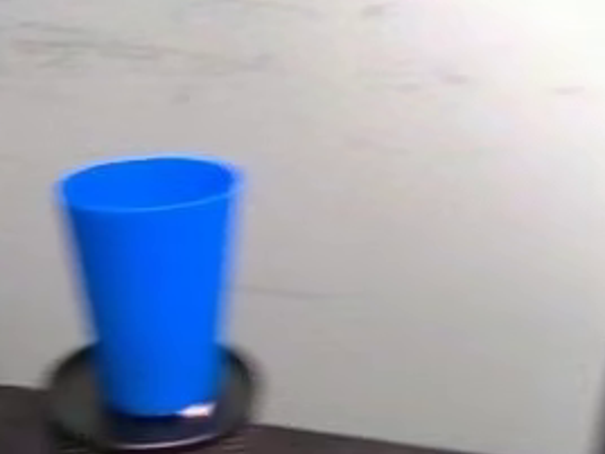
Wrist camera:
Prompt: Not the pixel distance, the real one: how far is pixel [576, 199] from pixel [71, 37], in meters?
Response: 0.396

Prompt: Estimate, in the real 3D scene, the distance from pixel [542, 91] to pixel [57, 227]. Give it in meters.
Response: 0.403

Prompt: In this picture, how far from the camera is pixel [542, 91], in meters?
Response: 0.641

